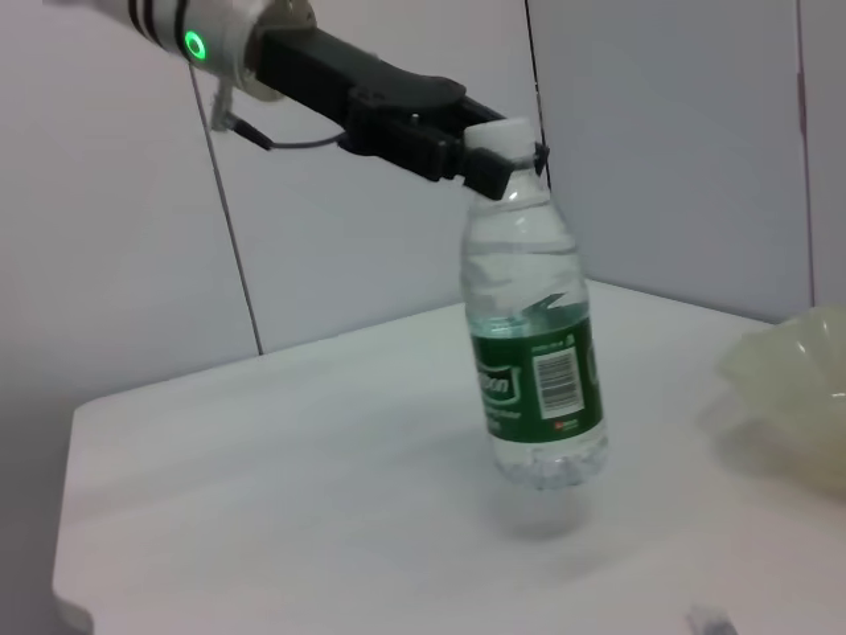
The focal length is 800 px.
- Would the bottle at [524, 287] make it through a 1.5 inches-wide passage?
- No.
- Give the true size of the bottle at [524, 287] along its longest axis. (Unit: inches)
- ~7.2 inches.
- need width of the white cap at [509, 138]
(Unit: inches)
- ~0.6 inches.
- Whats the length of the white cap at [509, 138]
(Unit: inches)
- ~1.3 inches.
